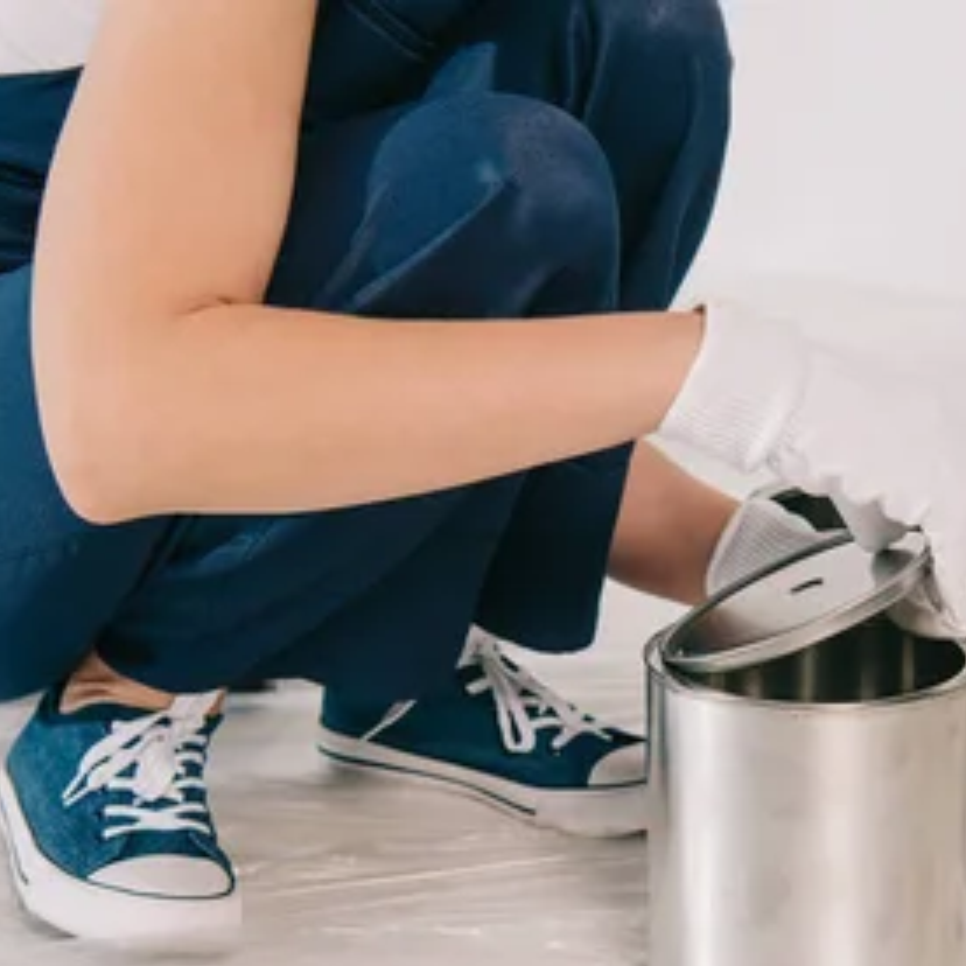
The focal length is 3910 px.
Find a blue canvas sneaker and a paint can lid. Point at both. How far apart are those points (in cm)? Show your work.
Blue canvas sneaker: at (502, 747), depth ≈ 214.1 cm
Paint can lid: at (796, 603), depth ≈ 191.5 cm
Difference across the image ≈ 17.5 cm
Depth difference = 214.1 - 191.5 = 22.6 cm
Straight-line distance = √(difference across the image² + depth difference²) = √(17.5² + 22.6²) = 28.6 cm
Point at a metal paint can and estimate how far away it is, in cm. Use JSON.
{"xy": [810, 817], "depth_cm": 181.3}
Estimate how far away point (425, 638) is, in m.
2.034
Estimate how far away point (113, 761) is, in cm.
202.7
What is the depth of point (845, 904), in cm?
183.1
